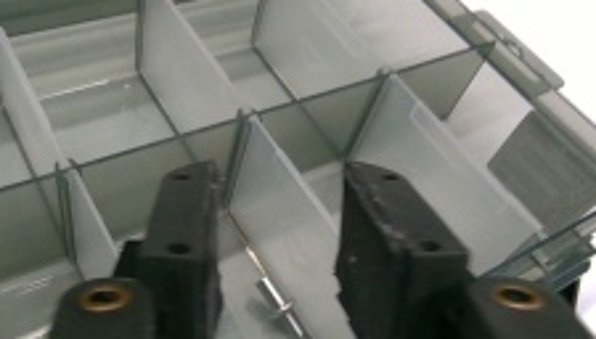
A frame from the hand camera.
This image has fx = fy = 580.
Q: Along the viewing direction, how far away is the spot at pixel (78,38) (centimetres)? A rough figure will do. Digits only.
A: 18
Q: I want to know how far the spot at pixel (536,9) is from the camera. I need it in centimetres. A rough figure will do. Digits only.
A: 31
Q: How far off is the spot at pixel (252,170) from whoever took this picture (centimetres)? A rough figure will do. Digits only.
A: 16
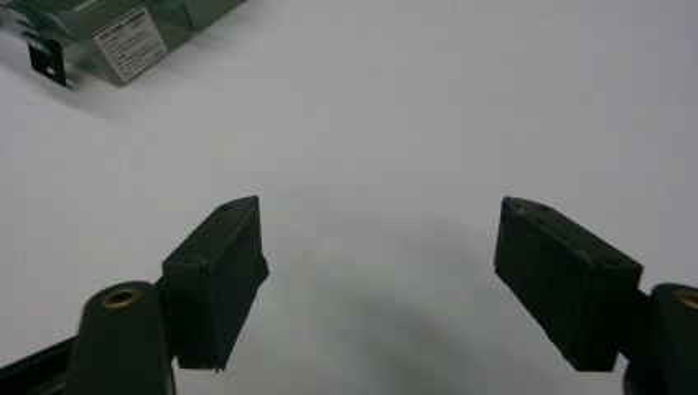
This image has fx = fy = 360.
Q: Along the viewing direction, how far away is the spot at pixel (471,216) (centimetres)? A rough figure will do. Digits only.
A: 15
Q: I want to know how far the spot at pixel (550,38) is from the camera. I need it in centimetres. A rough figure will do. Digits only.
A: 22
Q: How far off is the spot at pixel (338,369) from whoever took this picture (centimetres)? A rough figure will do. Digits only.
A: 12
